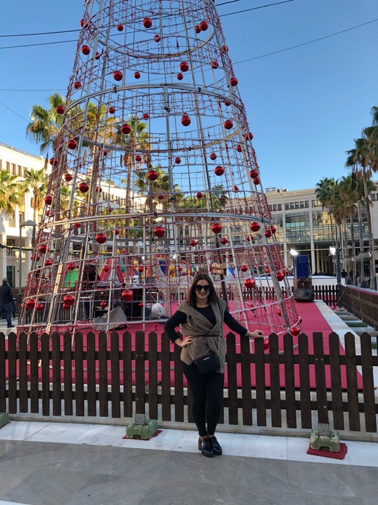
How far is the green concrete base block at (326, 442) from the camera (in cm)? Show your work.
Opposite edges: (309, 441), (340, 441)
True size ~ 29.7 cm
Apparent size = 340 - 309 = 31 px
Focal length ~ 420 px
Distance = focal length * true size / apparent size = 420 * 29.7 / 31 = 402.4 cm
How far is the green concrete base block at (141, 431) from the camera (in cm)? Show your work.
Opposite edges: (126, 428), (157, 430)
True size ~ 34.6 cm
Apparent size = sqrt((157 - 126)**2 + (430 - 428)**2) = 31 px
Distance = focal length * true size / apparent size = 420 * 34.6 / 31 = 468.8 cm
